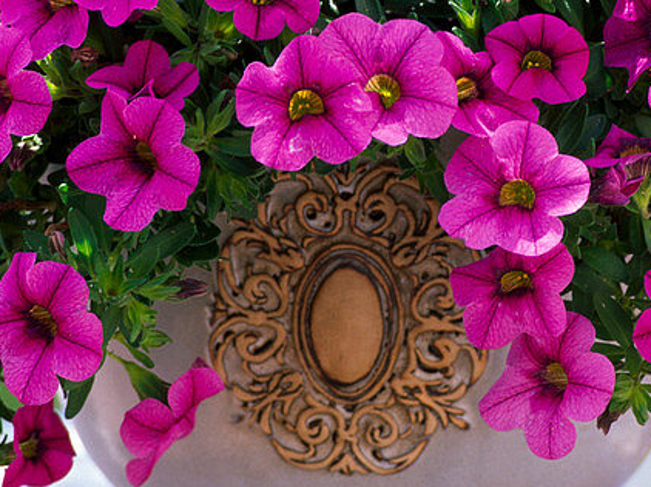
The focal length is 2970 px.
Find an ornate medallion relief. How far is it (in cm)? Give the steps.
Pixel: (343, 321)
Opposite edges: (323, 174), (367, 470)
Span in the image = sqrt((367 - 323)^2 + (470 - 174)^2) = 299 px
Physical span ≈ 7.0 cm
Distance from the camera = focal length * physical span / span in the image = 2970 * 7.0 / 299 = 69.5 cm
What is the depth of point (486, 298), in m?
0.645
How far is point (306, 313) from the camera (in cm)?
69.4
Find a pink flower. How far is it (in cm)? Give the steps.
Pixel: (549, 389)
Opposite edges: (505, 429), (594, 325)
Span in the image = sqrt((594 - 505)^2 + (429 - 325)^2) = 137 px
Physical span ≈ 3.0 cm
Distance from the camera = focal length * physical span / span in the image = 2970 * 3.0 / 137 = 65.0 cm
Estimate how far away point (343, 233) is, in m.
0.690
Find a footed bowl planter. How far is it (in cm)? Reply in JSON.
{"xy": [352, 467], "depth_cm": 70.2}
